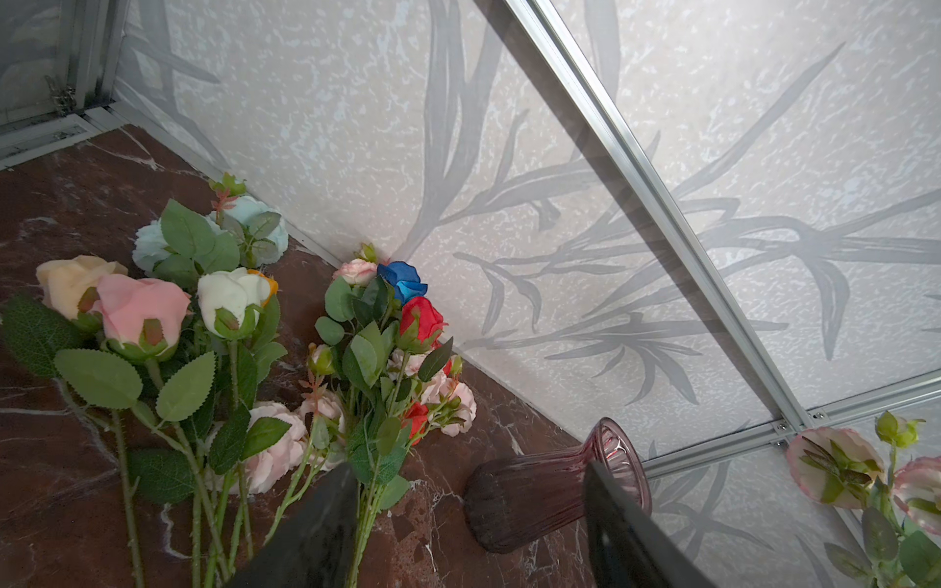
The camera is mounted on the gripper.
Q1. Which is closer to your fingertips, the dark pink vase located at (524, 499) or the long leafy green stem located at (115, 415)? Answer in a sentence.
A1. In the comparison of the dark pink vase and the long leafy green stem located at (115, 415), the gripper's nearest is the long leafy green stem.

